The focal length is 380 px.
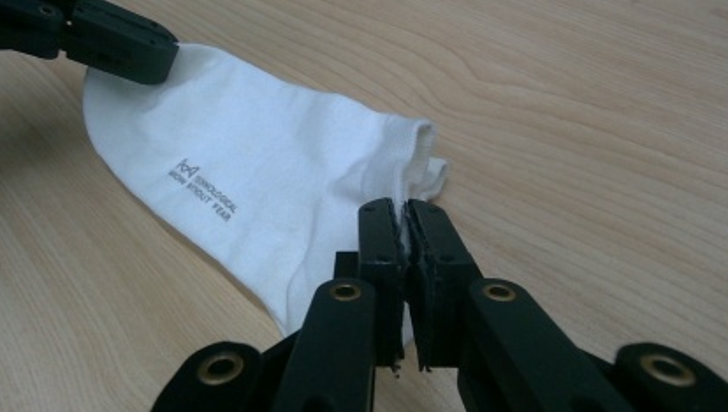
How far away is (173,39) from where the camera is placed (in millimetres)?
175

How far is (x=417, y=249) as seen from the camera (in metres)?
0.09

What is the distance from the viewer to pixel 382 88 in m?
0.19

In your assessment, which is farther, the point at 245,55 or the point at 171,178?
the point at 245,55

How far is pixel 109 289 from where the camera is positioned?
0.15 meters

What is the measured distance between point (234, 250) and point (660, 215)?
159 millimetres

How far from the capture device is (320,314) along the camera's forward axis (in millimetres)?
65

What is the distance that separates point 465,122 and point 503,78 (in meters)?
0.03

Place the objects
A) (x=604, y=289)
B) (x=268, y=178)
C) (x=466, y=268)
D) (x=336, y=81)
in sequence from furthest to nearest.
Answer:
(x=336, y=81)
(x=268, y=178)
(x=604, y=289)
(x=466, y=268)

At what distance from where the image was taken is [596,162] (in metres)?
0.15

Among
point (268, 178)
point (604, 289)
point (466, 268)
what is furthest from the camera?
point (268, 178)

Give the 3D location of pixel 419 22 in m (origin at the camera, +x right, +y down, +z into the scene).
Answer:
(0.031, -0.104, 0.215)

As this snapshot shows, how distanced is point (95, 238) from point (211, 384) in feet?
0.48

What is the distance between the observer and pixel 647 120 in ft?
0.53

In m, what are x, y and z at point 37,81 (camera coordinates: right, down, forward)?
(-0.196, -0.074, 0.228)

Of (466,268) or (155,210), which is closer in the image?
(466,268)

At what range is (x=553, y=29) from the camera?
199 mm

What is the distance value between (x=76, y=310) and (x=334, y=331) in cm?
14.0

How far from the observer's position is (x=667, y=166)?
0.493 ft

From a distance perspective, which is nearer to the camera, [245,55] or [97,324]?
[97,324]

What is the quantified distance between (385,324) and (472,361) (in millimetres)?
18

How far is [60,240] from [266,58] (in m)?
0.13

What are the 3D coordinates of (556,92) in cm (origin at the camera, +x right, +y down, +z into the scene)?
(8.9, -5.3, 17.6)
